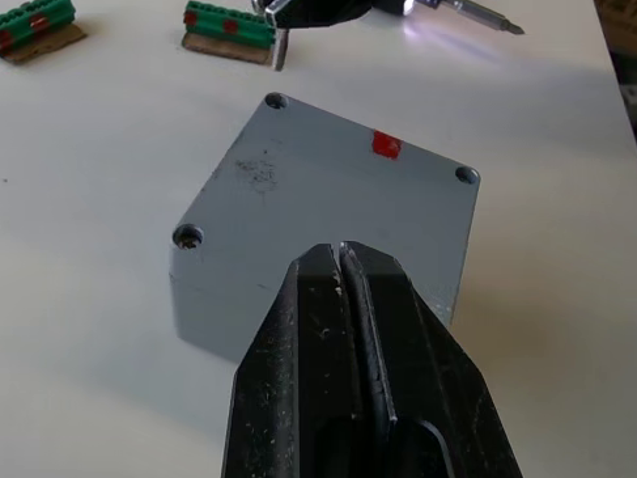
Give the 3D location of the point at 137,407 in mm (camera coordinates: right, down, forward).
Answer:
(-54, 51, 153)

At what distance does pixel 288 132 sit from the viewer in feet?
0.52

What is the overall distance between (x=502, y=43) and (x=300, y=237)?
9.60 inches

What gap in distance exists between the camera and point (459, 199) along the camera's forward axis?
16.0 centimetres

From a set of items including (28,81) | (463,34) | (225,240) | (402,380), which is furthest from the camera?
(463,34)

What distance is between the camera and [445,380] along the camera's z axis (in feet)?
0.21

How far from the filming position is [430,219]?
0.15 m

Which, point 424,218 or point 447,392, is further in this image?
point 424,218

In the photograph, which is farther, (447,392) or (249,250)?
(249,250)

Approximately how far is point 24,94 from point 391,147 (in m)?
0.16

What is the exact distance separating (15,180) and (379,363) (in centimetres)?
17.7

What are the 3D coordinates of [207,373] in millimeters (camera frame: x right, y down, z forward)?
(-35, 43, 164)

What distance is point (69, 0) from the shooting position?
9.27 inches

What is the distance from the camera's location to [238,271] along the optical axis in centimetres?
13.0

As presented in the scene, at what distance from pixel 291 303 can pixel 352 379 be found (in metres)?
0.01

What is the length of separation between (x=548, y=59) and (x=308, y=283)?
0.991 ft

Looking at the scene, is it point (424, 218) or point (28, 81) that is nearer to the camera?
point (424, 218)

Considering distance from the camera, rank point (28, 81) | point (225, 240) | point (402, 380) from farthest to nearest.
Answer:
1. point (28, 81)
2. point (225, 240)
3. point (402, 380)

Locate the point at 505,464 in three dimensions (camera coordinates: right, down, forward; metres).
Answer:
(0.021, 0.025, 0.059)

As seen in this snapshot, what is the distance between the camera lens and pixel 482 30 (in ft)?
1.06

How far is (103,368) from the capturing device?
0.514 ft

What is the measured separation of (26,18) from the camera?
0.22 meters
